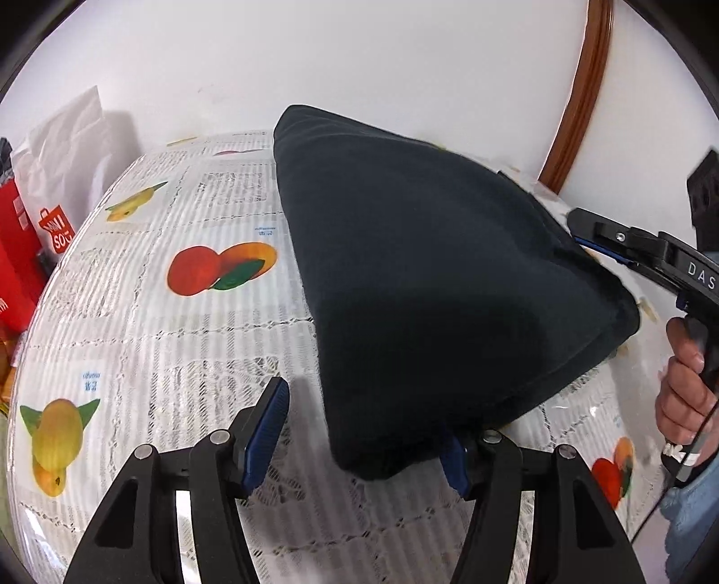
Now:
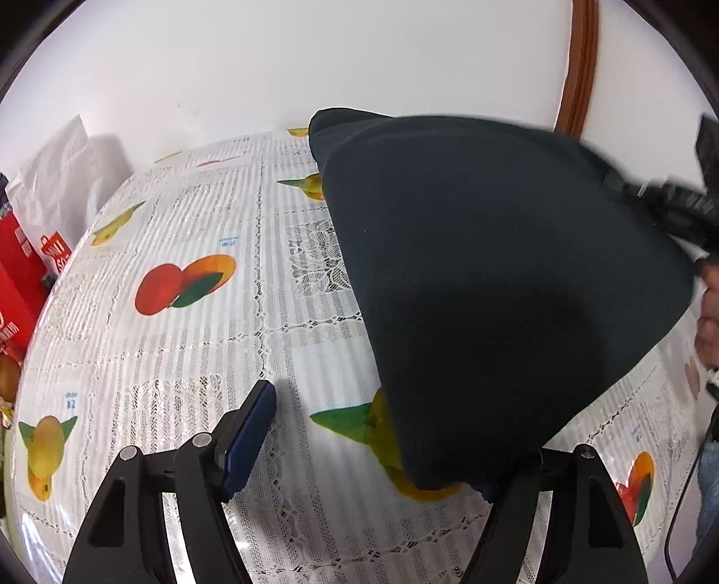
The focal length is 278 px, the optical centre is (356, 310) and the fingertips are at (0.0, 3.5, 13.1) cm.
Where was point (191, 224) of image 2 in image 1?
[221, 210]
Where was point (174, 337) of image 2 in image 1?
[219, 318]
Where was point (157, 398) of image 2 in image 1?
[206, 379]
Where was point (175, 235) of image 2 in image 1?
[204, 219]
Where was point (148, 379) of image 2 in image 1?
[193, 360]
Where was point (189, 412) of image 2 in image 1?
[245, 392]
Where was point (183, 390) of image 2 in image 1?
[237, 370]
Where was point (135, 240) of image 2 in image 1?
[158, 219]
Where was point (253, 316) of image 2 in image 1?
[302, 303]
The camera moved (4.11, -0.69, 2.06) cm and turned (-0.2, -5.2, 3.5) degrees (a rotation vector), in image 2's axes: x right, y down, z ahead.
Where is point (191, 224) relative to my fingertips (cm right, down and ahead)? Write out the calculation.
In image 1: (221, 210)
Lens distortion: too large to triangulate
Depth by eye ~ 21.1 cm
Right of the camera ~ -15.0 cm
Down from the camera ~ -7.9 cm
Offset = (right, down, depth) - fingertips = (-15.0, -7.9, 21.1) - (0.0, 3.5, 13.1) = (-15.0, -11.4, 8.0) cm
Would the fingertips close on that exact spot? no
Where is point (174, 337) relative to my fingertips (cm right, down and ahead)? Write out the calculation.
In image 1: (219, 318)
Lens distortion: too large to triangulate
Depth by eye ~ 13.8 cm
Right of the camera ~ -10.8 cm
Down from the camera ~ 1.6 cm
Offset = (right, down, depth) - fingertips = (-10.8, 1.6, 13.8) - (0.0, 3.5, 13.1) = (-10.8, -1.9, 0.7) cm
Would the fingertips close on that exact spot? no
